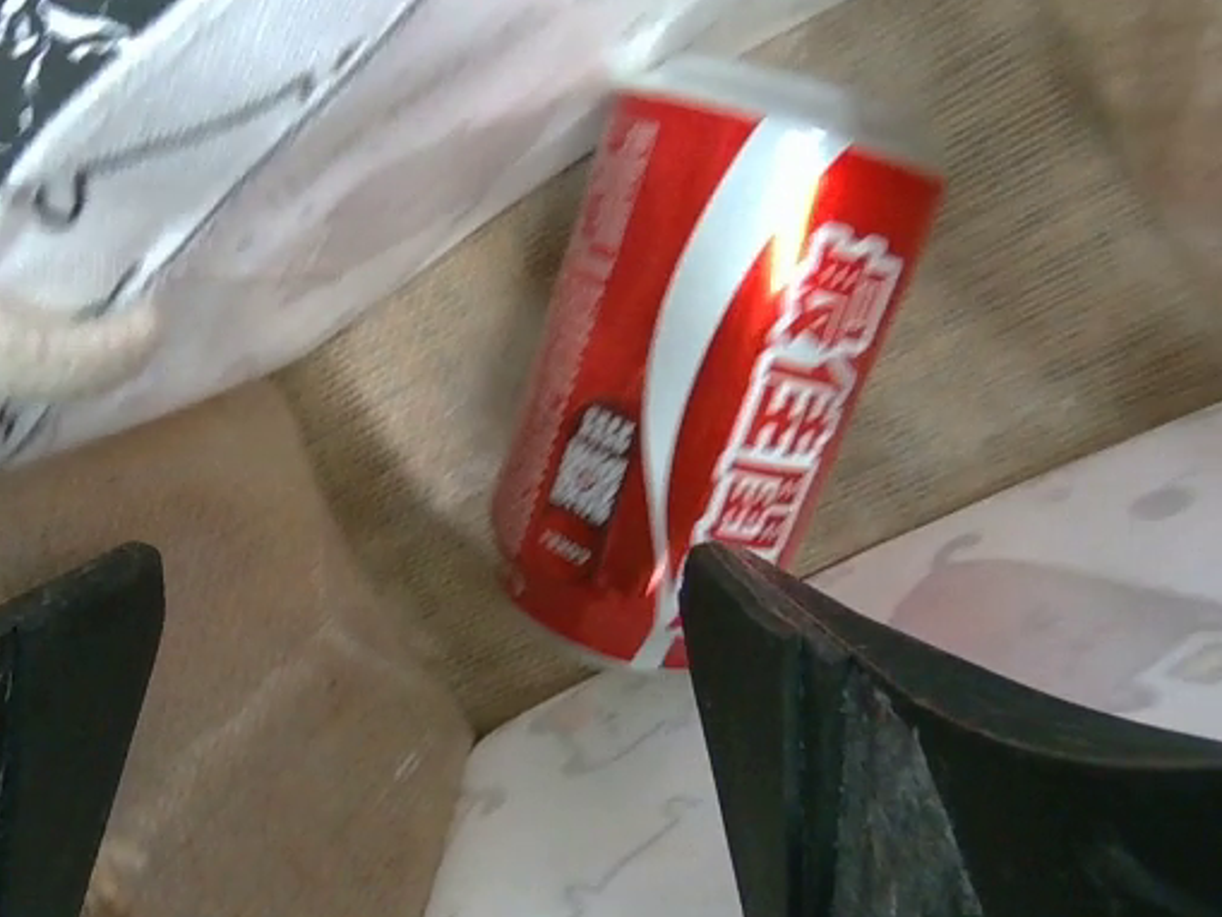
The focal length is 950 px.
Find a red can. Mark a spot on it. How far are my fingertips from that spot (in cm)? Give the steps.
Where the fingertips would meet: at (423, 559), depth ≈ 14.9 cm
Red can: at (752, 226), depth ≈ 15.9 cm
Forward = object depth − fingertip depth = 15.9 − 14.9 = 1.0 cm
Right of the fingertips ≈ 5.5 cm
Down from the fingertips ≈ -5.5 cm
Total distance = √(forward² + right² + down²) = √(1.0² + 5.5² + (-5.5)²) = 7.8 cm
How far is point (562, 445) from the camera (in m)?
0.18
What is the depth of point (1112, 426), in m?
0.22
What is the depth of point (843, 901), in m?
0.09
